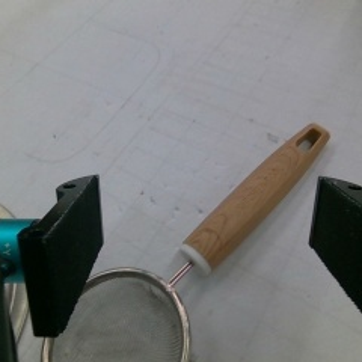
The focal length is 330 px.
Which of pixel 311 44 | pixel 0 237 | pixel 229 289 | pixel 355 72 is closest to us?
pixel 0 237

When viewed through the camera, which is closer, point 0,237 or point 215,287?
point 0,237

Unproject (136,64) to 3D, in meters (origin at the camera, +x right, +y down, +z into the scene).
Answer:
(-0.038, -0.099, 0.275)

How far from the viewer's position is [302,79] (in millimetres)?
252

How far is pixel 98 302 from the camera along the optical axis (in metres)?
0.172

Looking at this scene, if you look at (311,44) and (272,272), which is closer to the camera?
(272,272)

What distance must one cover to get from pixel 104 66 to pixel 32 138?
88mm

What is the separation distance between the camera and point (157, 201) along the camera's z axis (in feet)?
0.667

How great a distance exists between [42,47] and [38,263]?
0.933 feet

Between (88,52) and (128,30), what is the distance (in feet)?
0.144

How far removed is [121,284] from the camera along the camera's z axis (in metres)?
0.177

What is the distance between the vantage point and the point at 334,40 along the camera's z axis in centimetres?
27.4

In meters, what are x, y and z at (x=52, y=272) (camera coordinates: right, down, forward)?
(-0.028, 0.020, 0.071)

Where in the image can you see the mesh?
(120, 323)

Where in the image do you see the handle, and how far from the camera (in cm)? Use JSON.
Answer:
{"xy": [258, 201], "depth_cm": 17.9}

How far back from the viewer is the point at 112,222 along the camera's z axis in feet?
0.648

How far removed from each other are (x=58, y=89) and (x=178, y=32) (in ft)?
0.391

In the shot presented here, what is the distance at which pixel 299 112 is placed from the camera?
23.4cm

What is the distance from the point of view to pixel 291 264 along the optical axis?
177mm
